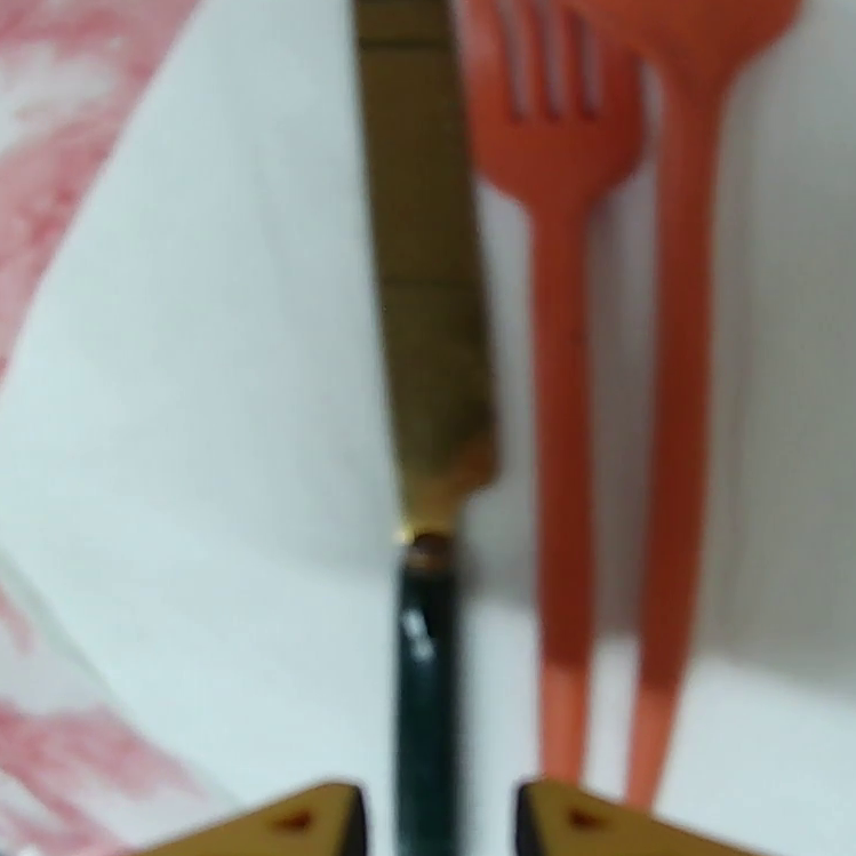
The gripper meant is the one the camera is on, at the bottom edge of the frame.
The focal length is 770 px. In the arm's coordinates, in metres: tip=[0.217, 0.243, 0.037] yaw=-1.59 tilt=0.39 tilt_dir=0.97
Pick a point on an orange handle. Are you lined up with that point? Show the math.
Orange handle: pixel (693, 113)
Spot straight below the gripper: (526, 682)
Gap right in the picture ≈ 0.021 m
Gap up in the picture ≈ 0.087 m
Picture right, in the arm's axes = (cos(yaw), sin(yaw)) = (cos(-1.59), sin(-1.59)) = (-0.019, -1.000)
Picture up, in the arm's axes = (-sin(yaw), cos(yaw)) = (1.000, -0.019)
Move = gap right × picture right + gap up × picture up = 0.021 × (-0.019, -1.000) + 0.087 × (1.000, -0.019) = (0.087, -0.023) m
New position = tip + move = (0.217, 0.243) + (0.087, -0.023) = (0.304, 0.220) m
Distance to move = √(0.087² + (-0.023)²) = 0.090 m
Lined up (within 0.02 m)? 0.090 ≥ 0.02, so no
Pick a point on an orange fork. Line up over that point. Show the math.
Orange fork: pixel (560, 146)
Spot straight below the gripper: (526, 682)
Gap right in the picture ≈ 0.004 m
Gap up in the picture ≈ 0.083 m
Picture right, in the arm's axes = (cos(yaw), sin(yaw)) = (cos(-1.59), sin(-1.59)) = (-0.019, -1.000)
Picture up, in the arm's axes = (-sin(yaw), cos(yaw)) = (1.000, -0.019)
Move = gap right × picture right + gap up × picture up = 0.004 × (-0.019, -1.000) + 0.083 × (1.000, -0.019) = (0.083, -0.006) m
New position = tip + move = (0.217, 0.243) + (0.083, -0.006) = (0.300, 0.237) m
Distance to move = √(0.083² + (-0.006)²) = 0.083 m
Lined up already (within 0.02 m)? 0.083 ≥ 0.02, so no
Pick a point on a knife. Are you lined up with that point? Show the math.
Knife: pixel (418, 154)
Spot straight below the gripper: (526, 682)
Gap right in the picture ≈ -0.015 m
Gap up in the picture ≈ 0.083 m
Picture right, in the arm's axes = (cos(yaw), sin(yaw)) = (cos(-1.59), sin(-1.59)) = (-0.019, -1.000)
Picture up, in the arm's axes = (-sin(yaw), cos(yaw)) = (1.000, -0.019)
Move = gap right × picture right + gap up × picture up = -0.015 × (-0.019, -1.000) + 0.083 × (1.000, -0.019) = (0.083, 0.013) m
New position = tip + move = (0.217, 0.243) + (0.083, 0.013) = (0.300, 0.256) m
Distance to move = √(0.083² + 0.013²) = 0.084 m
Lined up (within 0.02 m)? 0.084 ≥ 0.02, so no
